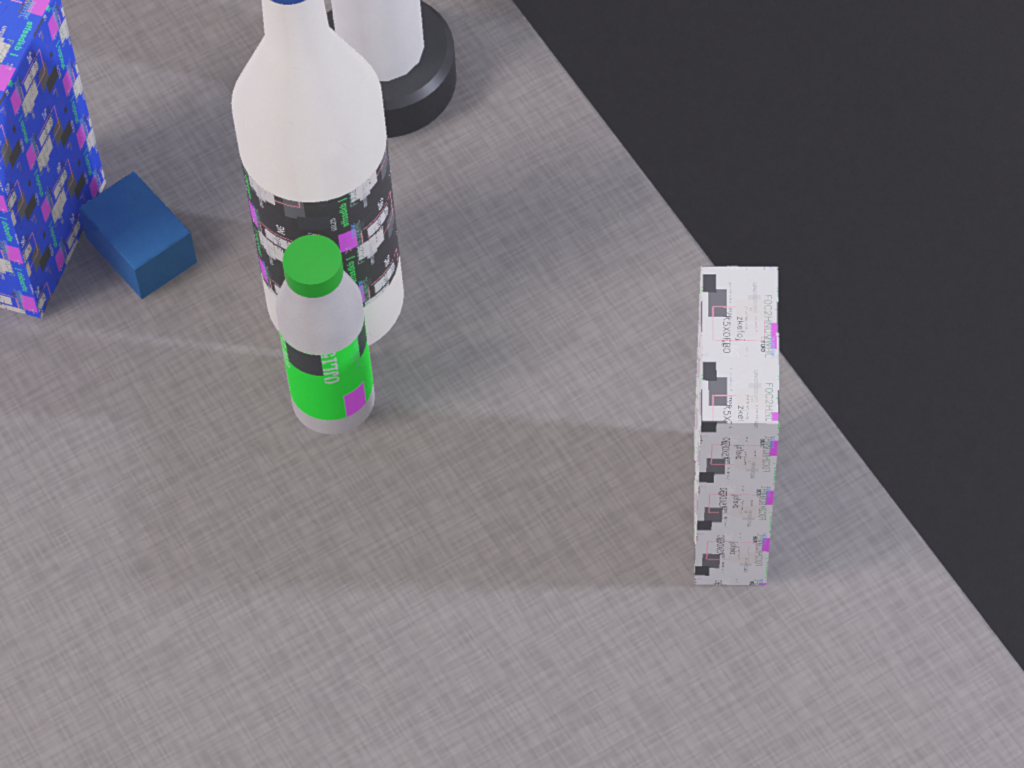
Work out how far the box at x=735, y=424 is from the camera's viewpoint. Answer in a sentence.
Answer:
Judging by eye, the box at x=735, y=424 is 154 centimetres from the camera.
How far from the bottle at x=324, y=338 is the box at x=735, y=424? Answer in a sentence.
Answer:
The real-world distance between the box at x=735, y=424 and the bottle at x=324, y=338 is approximately 24 centimetres.
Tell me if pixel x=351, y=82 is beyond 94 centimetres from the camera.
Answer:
yes
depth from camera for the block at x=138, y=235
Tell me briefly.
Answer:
The block at x=138, y=235 sits 177 centimetres from the camera.
